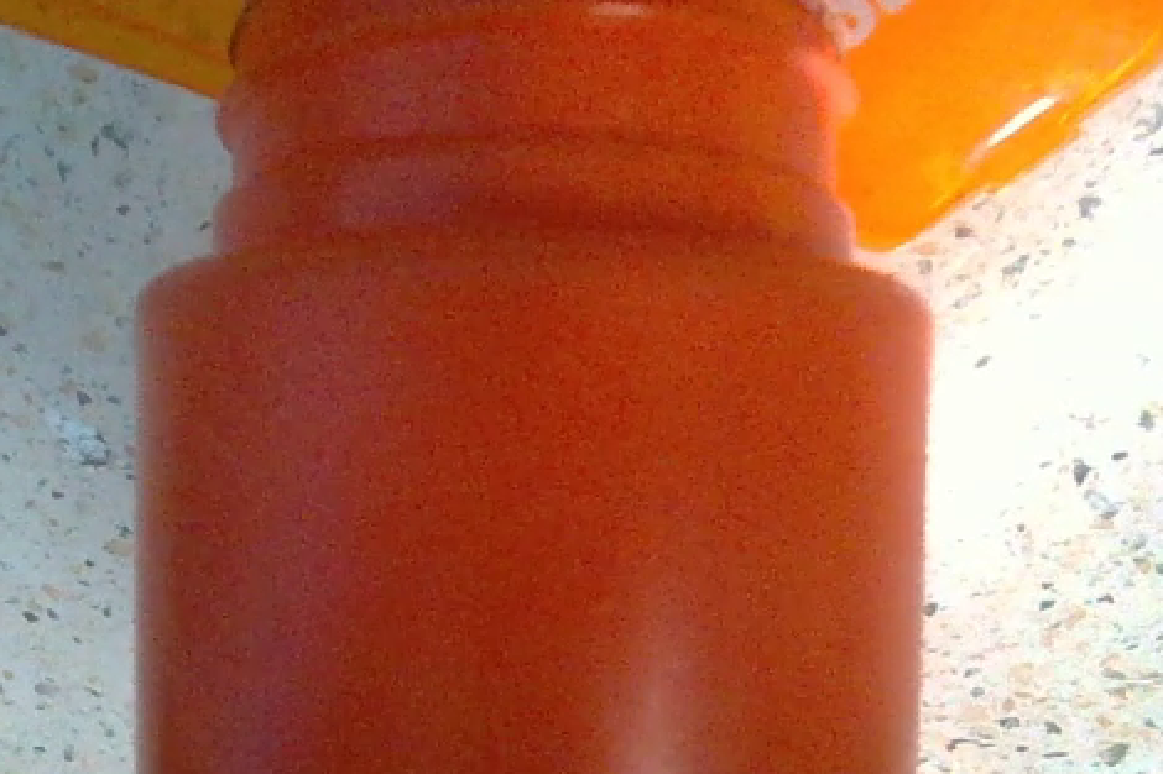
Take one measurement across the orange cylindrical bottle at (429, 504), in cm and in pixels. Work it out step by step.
Physical size ≈ 4.9 cm
Edges: (142, 511), (924, 493)
Size in pixels = √((924 − 142)² + (511 − 493)²) = 782 px
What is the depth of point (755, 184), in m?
0.056
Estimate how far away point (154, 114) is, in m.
0.114
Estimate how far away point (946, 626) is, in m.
0.131
